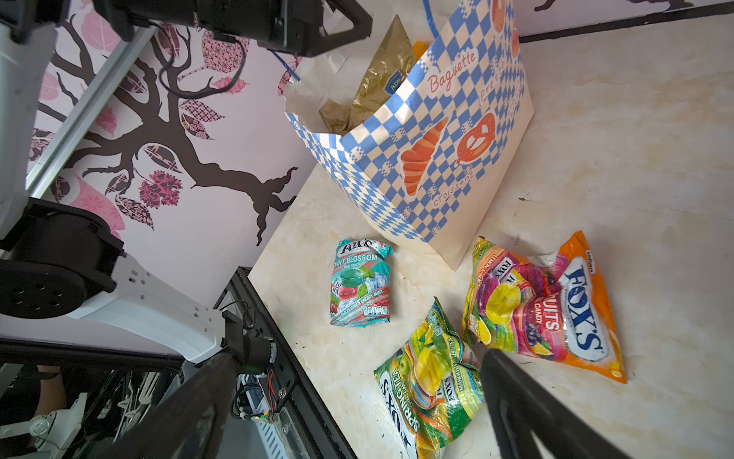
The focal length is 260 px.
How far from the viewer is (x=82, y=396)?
0.965 metres

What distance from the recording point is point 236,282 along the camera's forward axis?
2.418ft

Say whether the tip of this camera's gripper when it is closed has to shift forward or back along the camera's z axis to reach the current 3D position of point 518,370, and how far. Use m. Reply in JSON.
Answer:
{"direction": "back", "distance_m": 0.017}

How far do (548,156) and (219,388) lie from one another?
1.489 ft

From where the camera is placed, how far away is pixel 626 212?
29.5 cm

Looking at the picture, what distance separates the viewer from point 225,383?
3.53 inches

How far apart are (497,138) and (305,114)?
0.829 feet

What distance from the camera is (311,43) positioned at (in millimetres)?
225

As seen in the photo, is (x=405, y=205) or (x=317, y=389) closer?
(x=405, y=205)

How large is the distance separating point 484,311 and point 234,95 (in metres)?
0.682

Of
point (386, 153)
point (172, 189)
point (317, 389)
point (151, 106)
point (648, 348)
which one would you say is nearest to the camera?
point (386, 153)

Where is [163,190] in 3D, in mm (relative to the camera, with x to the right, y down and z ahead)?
(-454, -60, 607)

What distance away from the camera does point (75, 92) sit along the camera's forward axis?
47.8 centimetres

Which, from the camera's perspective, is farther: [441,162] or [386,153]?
[441,162]

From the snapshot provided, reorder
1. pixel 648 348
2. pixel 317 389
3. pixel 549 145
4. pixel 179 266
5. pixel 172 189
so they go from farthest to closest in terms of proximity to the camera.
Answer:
pixel 179 266, pixel 172 189, pixel 317 389, pixel 549 145, pixel 648 348

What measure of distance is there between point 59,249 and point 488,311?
1.472 ft

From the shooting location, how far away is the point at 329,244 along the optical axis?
575mm

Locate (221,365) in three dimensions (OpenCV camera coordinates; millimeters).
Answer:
(-46, 47, 89)

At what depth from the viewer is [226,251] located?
2.425ft

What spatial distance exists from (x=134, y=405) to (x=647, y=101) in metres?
1.230

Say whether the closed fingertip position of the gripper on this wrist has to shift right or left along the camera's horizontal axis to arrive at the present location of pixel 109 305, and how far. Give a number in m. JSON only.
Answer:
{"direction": "left", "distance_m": 0.269}

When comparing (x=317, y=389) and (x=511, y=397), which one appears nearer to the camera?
(x=511, y=397)

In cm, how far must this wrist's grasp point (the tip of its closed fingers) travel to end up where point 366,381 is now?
35.4

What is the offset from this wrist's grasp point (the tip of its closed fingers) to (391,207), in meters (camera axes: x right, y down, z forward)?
(0.036, -0.060, 0.166)

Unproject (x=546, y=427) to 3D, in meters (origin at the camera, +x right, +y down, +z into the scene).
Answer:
(0.047, 0.049, 0.064)

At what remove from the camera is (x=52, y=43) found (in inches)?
17.45

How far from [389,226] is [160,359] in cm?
75.7
